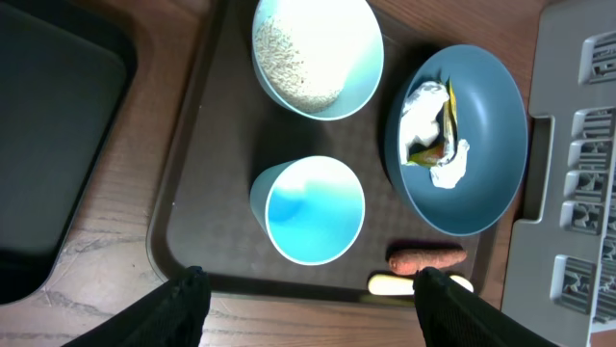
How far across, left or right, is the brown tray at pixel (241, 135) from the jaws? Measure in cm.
6.1 left

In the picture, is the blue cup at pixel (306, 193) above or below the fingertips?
above

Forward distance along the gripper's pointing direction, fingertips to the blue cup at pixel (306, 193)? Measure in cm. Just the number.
18.6

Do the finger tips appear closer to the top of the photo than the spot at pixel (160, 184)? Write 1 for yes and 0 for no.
0

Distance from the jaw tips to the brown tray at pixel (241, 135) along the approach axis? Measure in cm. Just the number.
19.2

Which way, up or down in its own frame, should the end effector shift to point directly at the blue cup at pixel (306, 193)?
down

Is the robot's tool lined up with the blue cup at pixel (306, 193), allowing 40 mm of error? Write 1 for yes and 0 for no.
0

